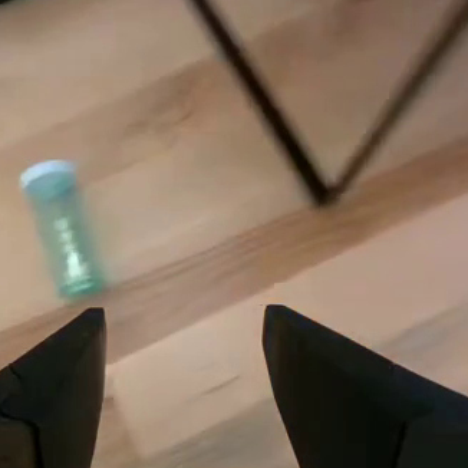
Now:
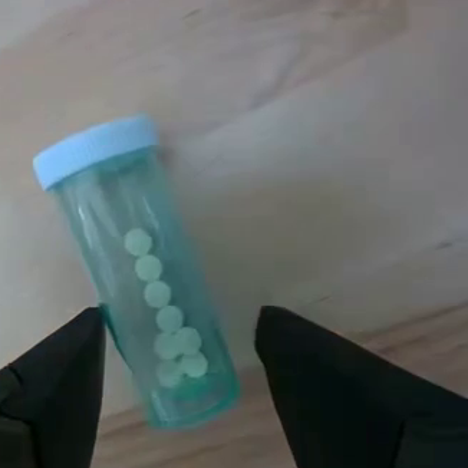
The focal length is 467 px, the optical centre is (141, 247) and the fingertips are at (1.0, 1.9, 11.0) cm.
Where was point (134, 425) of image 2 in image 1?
[43, 324]
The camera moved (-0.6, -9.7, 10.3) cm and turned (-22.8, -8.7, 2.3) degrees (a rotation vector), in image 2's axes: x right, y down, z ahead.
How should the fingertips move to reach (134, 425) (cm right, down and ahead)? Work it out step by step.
Same point in image 1: (43, 324)
Lens distortion: small
Corrected for the turn = (43, 324) rotated by (22.8, 8.7, -2.3) degrees = (115, 138)
Parallax in y = 138 - 425 = -287 px
Pixels from centre = 138 - 247 = -109 px
Depth = (focal length · move down - pixels from centre · move ahead) / parallax = (467 · (-9.7) - (-109) · 10.3) / (-287) = (-4529.9 - (-1122.7)) / (-287) = -3407.2 / (-287) = 11.9 cm
Right of the camera = (x - centre x) · depth / focal length = (134 - 141) · 11.9 / 467 = -0.2 cm
Down from the camera = (y - centre y) · depth / focal length = (425 - 247) · 11.9 / 467 = 4.5 cm
Offset = (right, down, depth) - fingertips = (-0.2, 4.5, 11.9) - (1.0, 1.9, 11.0) = (-1.2, 2.6, 0.9) cm
Between the fingers? no
